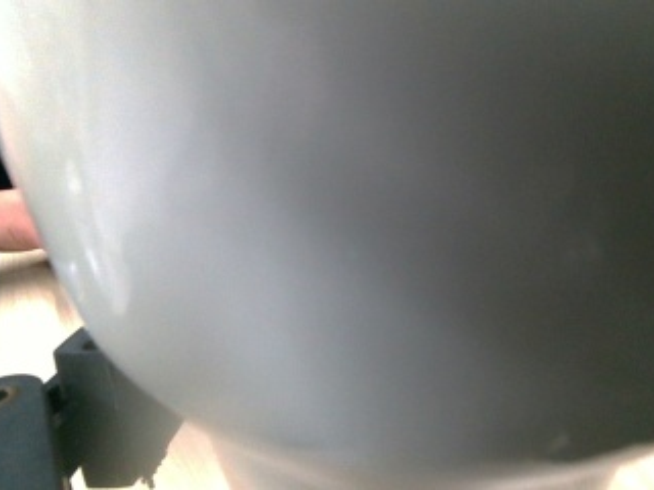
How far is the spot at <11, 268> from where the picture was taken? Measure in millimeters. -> 449mm
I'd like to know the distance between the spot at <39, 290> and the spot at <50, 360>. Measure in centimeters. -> 10.8cm
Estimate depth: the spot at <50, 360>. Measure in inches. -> 12.8in
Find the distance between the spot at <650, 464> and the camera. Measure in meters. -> 0.203m
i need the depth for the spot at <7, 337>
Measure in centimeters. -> 35.4cm
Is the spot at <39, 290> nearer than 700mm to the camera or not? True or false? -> true
